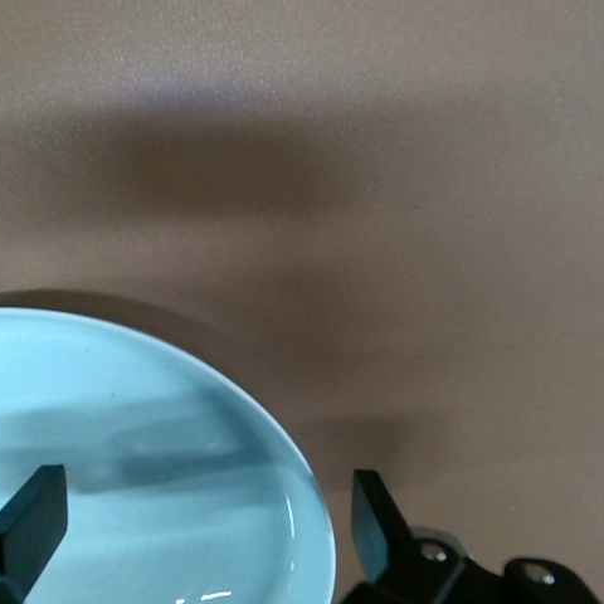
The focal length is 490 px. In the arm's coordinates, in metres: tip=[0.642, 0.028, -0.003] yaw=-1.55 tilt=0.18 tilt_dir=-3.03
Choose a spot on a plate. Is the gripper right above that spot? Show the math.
Plate: at (196, 503)
Where the gripper would land: (213, 481)
Error right in the picture ~ -0.005 m
Error up in the picture ~ -0.009 m
Picture right, in the arm's axes = (cos(yaw), sin(yaw)) = (cos(-1.55), sin(-1.55)) = (0.021, -1.000)
Picture up, in the arm's axes = (-sin(yaw), cos(yaw)) = (1.000, 0.021)
Move = error right * picture right + error up * picture up = -0.005 * (0.021, -1.000) + (-0.009) * (1.000, 0.021) = (-0.009, 0.005) m
Goal = tip + move = (0.642, 0.028) + (-0.009, 0.005) = (0.633, 0.033) m
Distance to move = sqrt((-0.009)**2 + 0.005**2) = 0.010 m
Lined up (within 0.02 m)? 0.010 < 0.02, so yes
